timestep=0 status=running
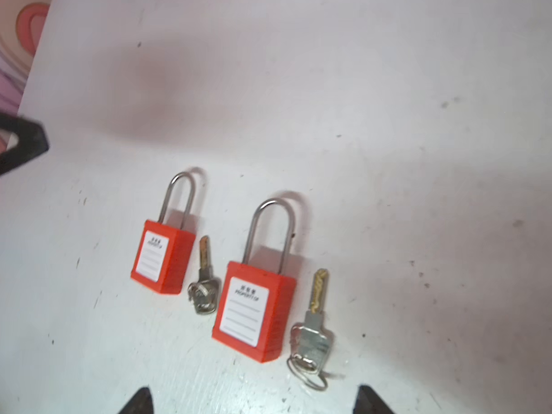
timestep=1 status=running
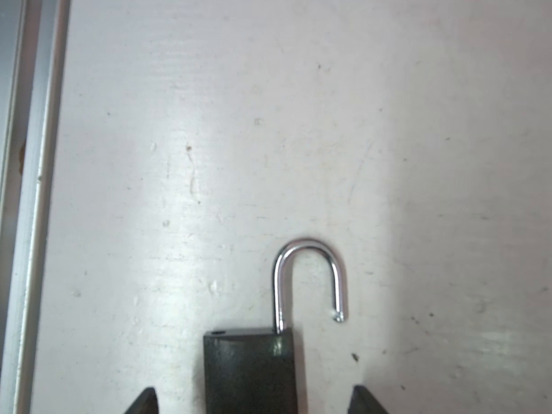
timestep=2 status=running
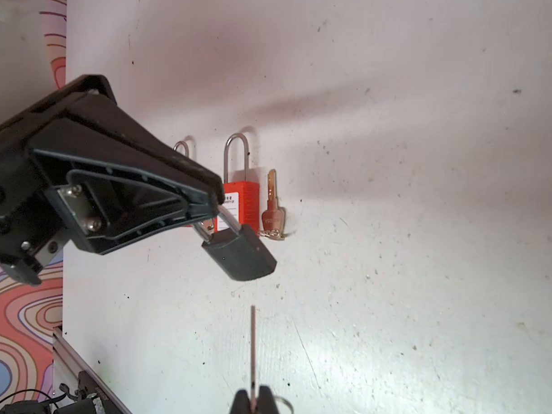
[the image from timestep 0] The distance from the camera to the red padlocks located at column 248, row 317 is 0.167 m.
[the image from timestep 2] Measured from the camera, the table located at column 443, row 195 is 0.177 m away.
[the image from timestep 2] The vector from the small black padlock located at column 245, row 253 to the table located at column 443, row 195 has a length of 0.113 m.
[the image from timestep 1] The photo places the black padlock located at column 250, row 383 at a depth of 0.099 m.
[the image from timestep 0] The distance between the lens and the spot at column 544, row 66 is 0.151 m.
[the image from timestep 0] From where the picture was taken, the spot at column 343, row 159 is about 0.185 m away.
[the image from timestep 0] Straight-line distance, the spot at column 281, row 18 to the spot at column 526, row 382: 0.244 m.
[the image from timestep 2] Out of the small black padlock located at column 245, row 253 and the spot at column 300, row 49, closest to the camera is the small black padlock located at column 245, row 253.
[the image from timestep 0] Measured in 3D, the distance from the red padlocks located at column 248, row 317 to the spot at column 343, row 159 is 0.102 m.
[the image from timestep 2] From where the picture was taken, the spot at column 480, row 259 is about 0.164 m away.
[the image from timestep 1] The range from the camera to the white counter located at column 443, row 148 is 0.119 m.
